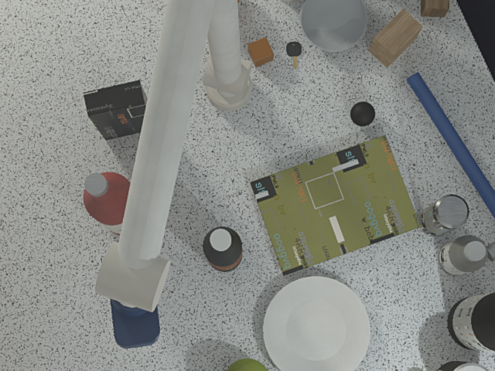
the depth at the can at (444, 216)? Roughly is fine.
1.3 meters, roughly.
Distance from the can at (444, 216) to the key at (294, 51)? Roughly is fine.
That's roughly 0.4 meters.
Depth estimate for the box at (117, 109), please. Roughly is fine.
Estimated at 1.3 meters.
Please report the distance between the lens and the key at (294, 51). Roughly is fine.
Roughly 1.5 meters from the viewpoint.
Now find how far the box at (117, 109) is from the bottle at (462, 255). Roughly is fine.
About 0.6 meters, straight-line.
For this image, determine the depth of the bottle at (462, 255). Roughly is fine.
It's 1.3 meters away.
